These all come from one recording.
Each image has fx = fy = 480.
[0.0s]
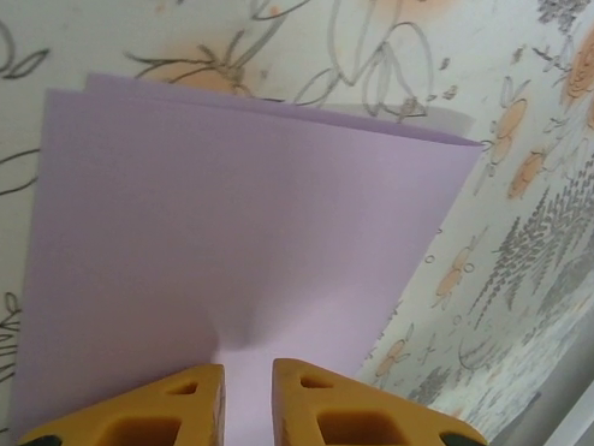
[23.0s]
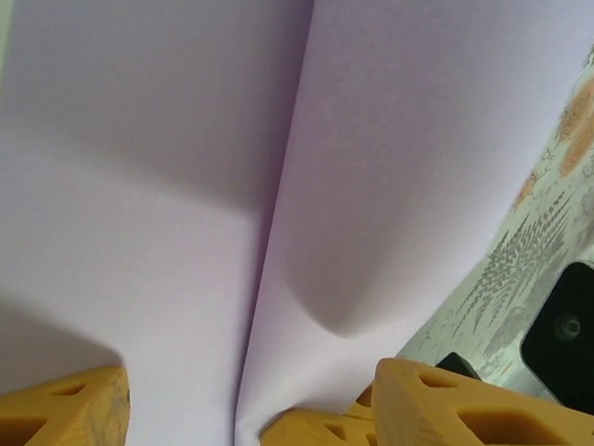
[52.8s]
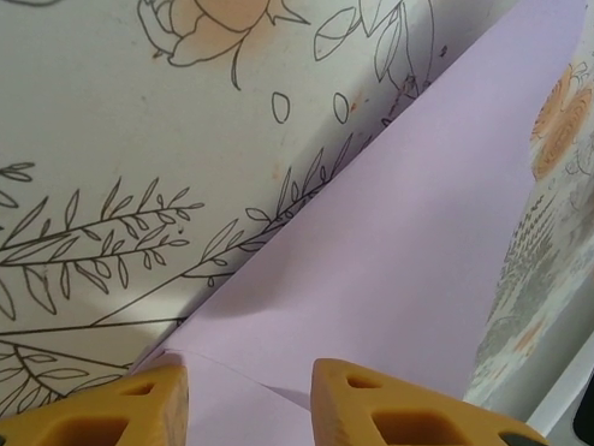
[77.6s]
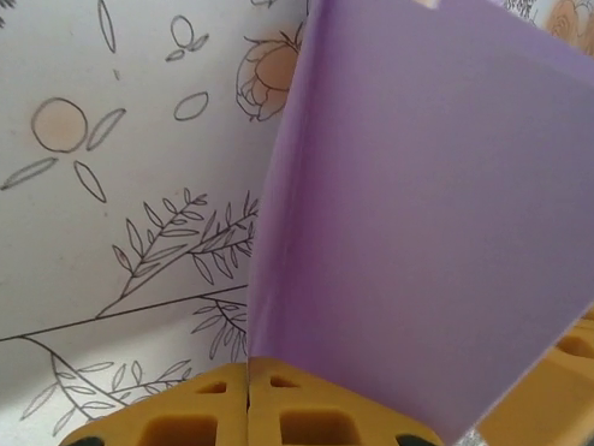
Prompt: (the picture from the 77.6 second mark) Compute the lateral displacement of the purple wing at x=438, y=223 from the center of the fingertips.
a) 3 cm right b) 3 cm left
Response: a

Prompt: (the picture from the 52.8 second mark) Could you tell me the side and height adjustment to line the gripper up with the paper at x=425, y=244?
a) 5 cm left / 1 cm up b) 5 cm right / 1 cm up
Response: b

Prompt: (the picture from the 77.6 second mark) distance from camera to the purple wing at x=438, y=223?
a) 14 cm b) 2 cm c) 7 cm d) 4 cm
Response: c

